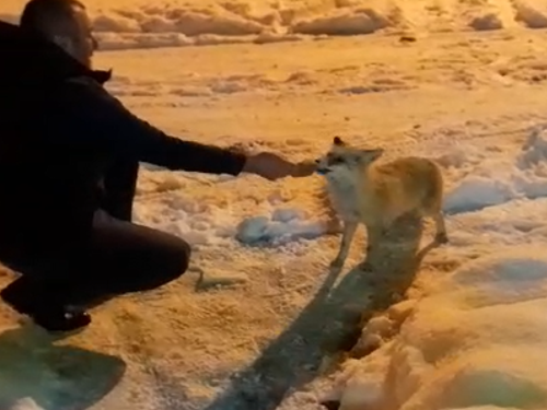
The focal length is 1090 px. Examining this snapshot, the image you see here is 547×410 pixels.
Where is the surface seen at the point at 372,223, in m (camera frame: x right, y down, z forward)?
(0.35, 0.07, 3.86)

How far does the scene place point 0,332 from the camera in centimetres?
352

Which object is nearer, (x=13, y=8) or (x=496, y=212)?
(x=496, y=212)

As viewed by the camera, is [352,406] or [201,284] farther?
[201,284]

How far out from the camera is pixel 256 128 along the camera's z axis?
509 cm

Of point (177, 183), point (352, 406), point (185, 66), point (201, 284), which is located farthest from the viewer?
point (185, 66)

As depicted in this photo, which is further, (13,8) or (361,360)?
(13,8)

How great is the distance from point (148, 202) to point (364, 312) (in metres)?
1.11

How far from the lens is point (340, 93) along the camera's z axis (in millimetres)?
5516

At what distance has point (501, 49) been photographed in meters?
6.10

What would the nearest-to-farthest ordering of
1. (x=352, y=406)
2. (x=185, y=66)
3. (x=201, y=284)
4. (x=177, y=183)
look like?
(x=352, y=406) → (x=201, y=284) → (x=177, y=183) → (x=185, y=66)

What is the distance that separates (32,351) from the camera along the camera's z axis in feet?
11.2

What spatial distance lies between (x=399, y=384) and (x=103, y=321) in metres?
1.09

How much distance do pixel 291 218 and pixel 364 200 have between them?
46cm

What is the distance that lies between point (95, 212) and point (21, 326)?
50 cm

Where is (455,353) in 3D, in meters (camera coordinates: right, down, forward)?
(0.49, 0.40, 2.92)

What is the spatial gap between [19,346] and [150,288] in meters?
0.45

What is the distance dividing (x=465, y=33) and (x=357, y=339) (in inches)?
133

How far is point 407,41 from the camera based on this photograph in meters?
6.27

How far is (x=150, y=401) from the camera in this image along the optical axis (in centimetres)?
320

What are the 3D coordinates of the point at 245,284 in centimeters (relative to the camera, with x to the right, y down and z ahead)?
(-10, 28, 381)

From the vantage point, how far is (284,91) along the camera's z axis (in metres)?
5.53

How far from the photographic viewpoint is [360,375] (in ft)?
10.4
